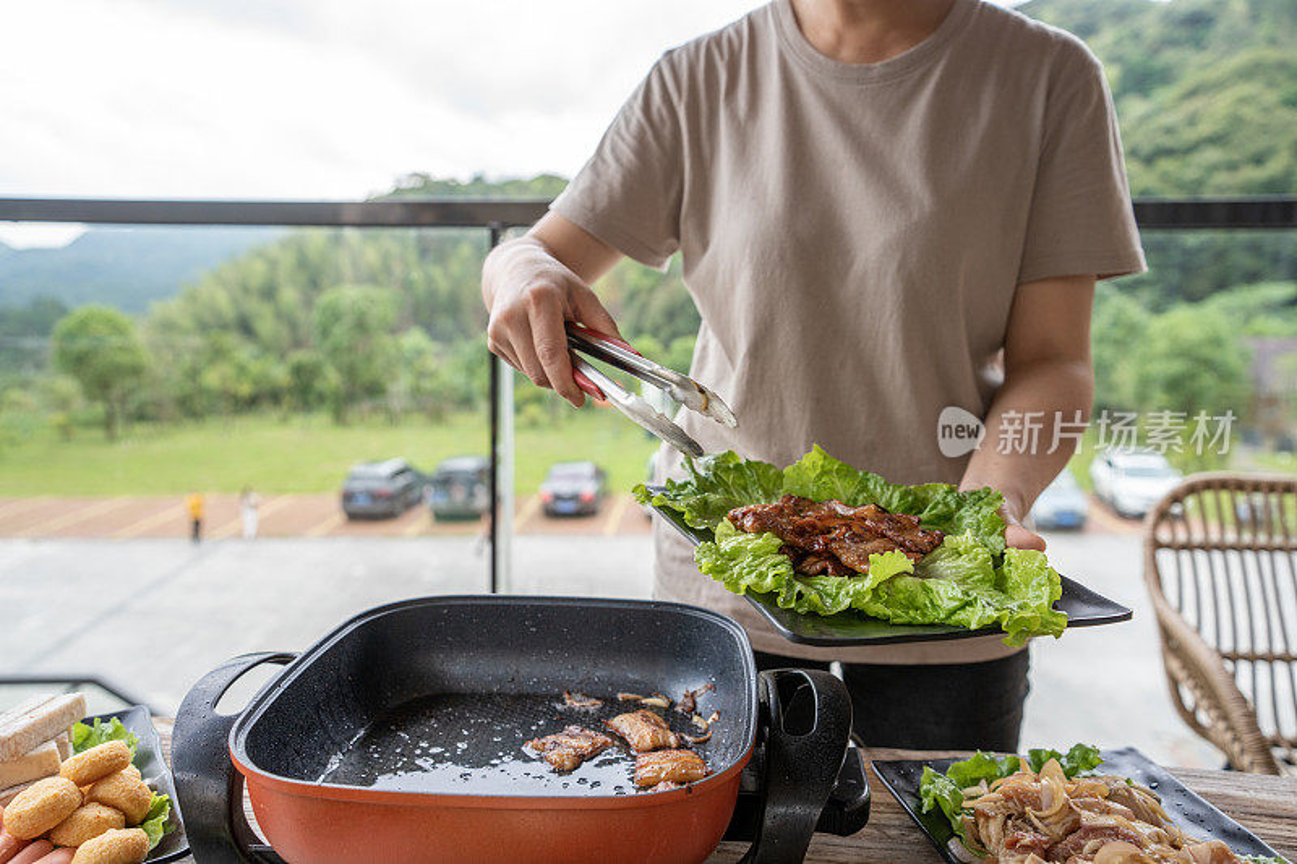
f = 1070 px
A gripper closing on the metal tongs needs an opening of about 42 mm.
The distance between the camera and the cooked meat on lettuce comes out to 694 mm.
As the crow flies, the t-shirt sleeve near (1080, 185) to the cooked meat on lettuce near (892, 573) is 391 mm.
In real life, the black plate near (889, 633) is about 293 mm long.
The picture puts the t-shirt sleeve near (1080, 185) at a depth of 870 mm.
